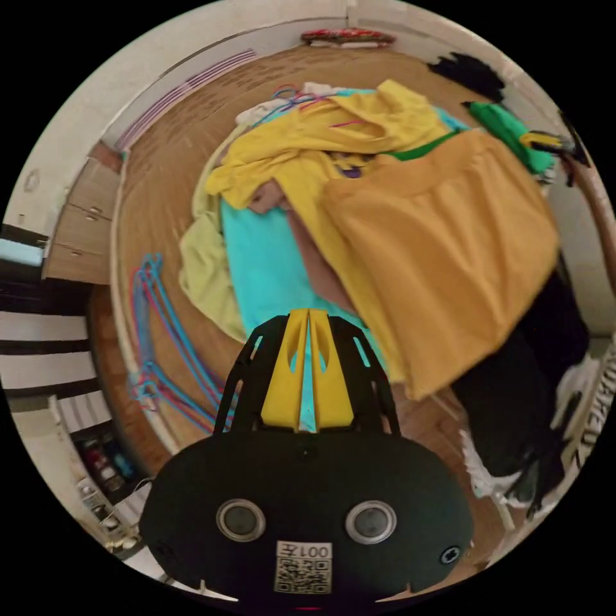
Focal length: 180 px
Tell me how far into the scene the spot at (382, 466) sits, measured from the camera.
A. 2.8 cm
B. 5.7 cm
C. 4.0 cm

C.

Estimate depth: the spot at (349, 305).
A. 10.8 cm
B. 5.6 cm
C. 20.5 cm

C.

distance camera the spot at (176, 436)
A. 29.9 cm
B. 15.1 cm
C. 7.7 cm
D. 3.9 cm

A.

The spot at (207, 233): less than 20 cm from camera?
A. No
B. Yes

A.

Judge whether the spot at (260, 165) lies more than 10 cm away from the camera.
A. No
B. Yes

B.

